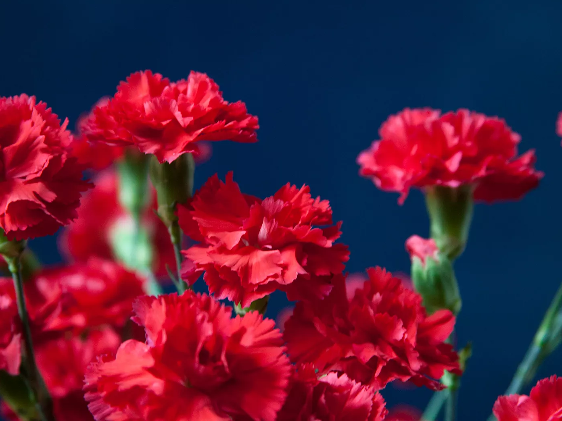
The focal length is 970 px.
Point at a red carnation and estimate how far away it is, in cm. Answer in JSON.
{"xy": [449, 156], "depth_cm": 35.7}
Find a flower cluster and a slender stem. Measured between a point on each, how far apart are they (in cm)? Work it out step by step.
Flower cluster: pixel (374, 334), depth ≈ 31.0 cm
Slender stem: pixel (544, 330), depth ≈ 38.4 cm
Offset in the image plane ≈ 7.3 cm
Depth offset = 38.4 - 31.0 = 7.4 cm
Distance = √(offset in the image plane² + depth offset²) = √(7.3² + 7.4²) = 10.4 cm
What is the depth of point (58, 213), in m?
0.31
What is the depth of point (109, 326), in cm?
38.0
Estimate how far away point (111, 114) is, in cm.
30.8
